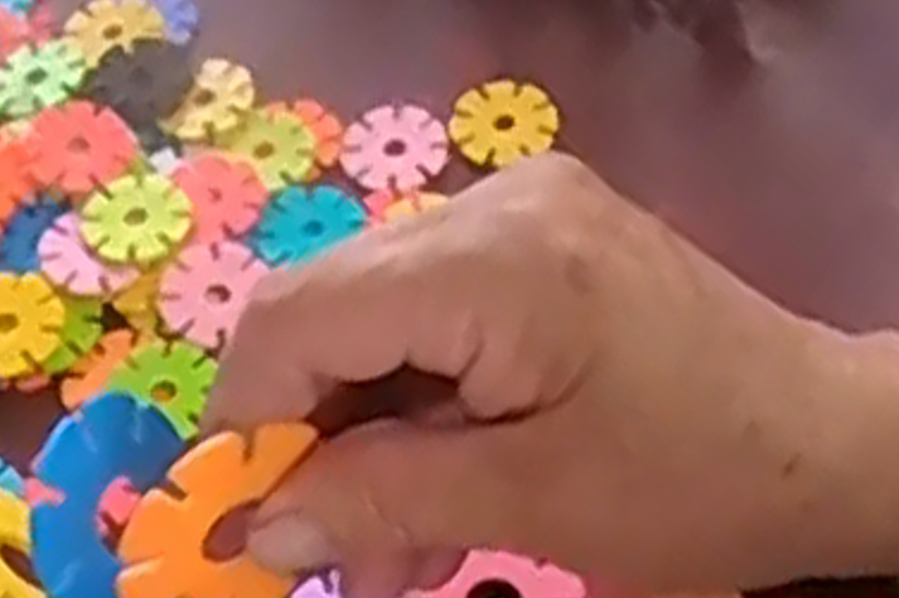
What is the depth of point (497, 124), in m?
0.487
